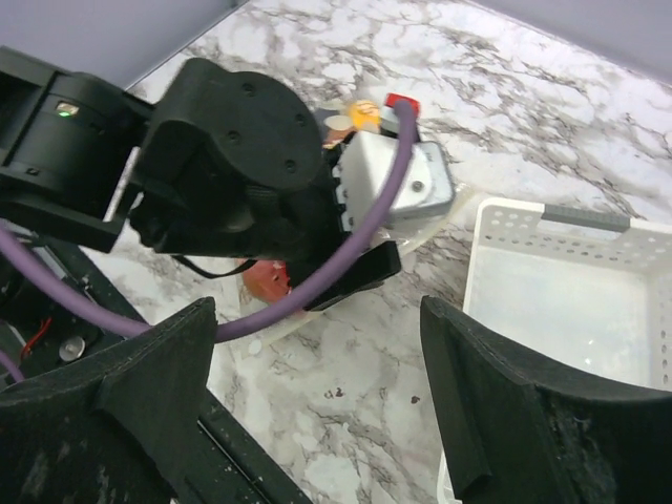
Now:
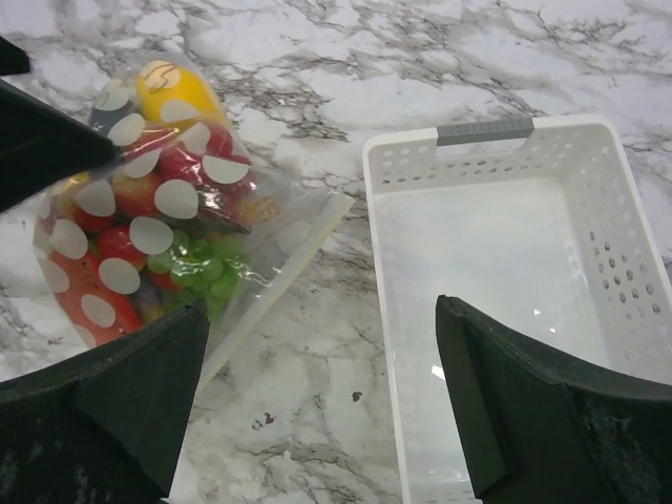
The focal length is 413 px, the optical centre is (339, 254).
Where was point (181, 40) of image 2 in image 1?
[353, 88]
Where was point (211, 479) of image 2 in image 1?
[281, 423]
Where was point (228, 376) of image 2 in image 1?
[317, 349]
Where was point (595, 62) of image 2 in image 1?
out of view
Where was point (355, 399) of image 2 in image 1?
[413, 402]
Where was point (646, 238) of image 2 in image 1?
out of view
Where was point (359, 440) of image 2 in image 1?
[407, 436]
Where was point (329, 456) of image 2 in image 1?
[378, 439]
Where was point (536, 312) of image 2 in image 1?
hidden
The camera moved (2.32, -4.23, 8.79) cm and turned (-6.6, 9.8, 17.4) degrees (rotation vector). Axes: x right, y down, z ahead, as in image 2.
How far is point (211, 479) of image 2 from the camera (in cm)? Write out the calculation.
Same point in image 1: (281, 423)
Lens distortion: small
Corrected for the turn = (281, 423) rotated by (6.6, -9.8, -17.4) degrees = (258, 394)
Parallax in y = 394 − 479 = -85 px
Pixels from centre = 394 − 254 = 140 px
Depth = (focal length × move down − pixels from centre × move ahead) / parallax = (413 × (-4.23) − 140 × 8.79) / (-85) = (-1746.99 − 1230.6) / (-85) = -2977.59 / (-85) = 35.0 cm
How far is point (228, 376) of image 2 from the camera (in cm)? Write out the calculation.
Same point in image 1: (317, 349)
Lens distortion: small
Corrected for the turn = (317, 349) rotated by (6.6, -9.8, -17.4) degrees = (270, 315)
Parallax in y = 315 − 376 = -61 px
Pixels from centre = 315 − 254 = 61 px
Depth = (focal length × move down − pixels from centre × move ahead) / parallax = (413 × (-4.23) − 61 × 8.79) / (-61) = (-1746.99 − 536.19) / (-61) = -2283.18 / (-61) = 37.4 cm
